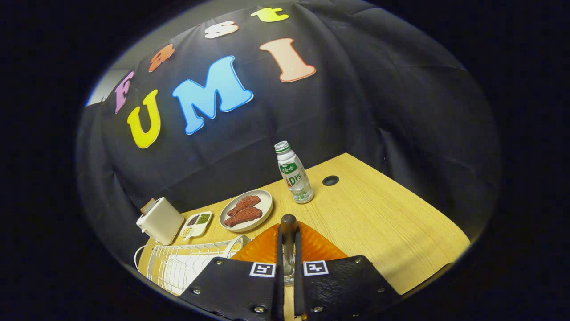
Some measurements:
Report the depth difference of the spot at [188, 214] with respect to the table at pixel [378, 218]. Answer in centimetres. Leave out the unit. Answer 'absent' if you can't see it.
34
The meat dish at pixel [246, 210] — depth? Answer in centimetres. Leave out the unit. Answer 'absent' if you can't see it.
43
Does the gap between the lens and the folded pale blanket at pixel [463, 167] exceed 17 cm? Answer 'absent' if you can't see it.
absent
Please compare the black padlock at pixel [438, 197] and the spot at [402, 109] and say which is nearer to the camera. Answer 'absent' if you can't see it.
absent
